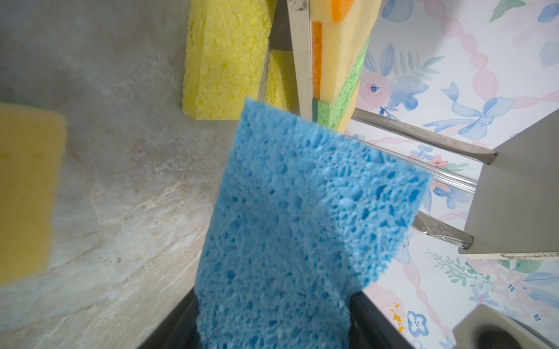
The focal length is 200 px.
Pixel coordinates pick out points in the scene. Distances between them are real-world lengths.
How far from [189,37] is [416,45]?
59.0 cm

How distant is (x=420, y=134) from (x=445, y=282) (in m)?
0.507

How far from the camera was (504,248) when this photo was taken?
254 mm

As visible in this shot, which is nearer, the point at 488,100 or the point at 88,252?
the point at 88,252

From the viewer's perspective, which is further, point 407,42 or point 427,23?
point 407,42

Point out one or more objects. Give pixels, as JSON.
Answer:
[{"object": "blue sponge", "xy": [302, 211]}]

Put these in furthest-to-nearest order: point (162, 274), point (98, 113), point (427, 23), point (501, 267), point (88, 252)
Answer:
point (501, 267) → point (427, 23) → point (162, 274) → point (88, 252) → point (98, 113)

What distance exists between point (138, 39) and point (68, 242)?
4.60 inches

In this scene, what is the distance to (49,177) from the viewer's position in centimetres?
9.6

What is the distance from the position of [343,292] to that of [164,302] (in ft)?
0.750

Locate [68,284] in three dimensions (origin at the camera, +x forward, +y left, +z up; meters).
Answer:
(0.124, 0.131, -0.063)

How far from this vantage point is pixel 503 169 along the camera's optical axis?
1.035ft

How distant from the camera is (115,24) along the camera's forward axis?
0.317 ft

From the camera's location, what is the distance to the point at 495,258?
274 millimetres

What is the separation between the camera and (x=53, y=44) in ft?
0.269

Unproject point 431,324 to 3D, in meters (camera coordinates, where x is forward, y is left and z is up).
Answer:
(0.569, -0.458, -0.401)

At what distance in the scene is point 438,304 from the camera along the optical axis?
58.7cm

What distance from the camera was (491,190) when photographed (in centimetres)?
32.1
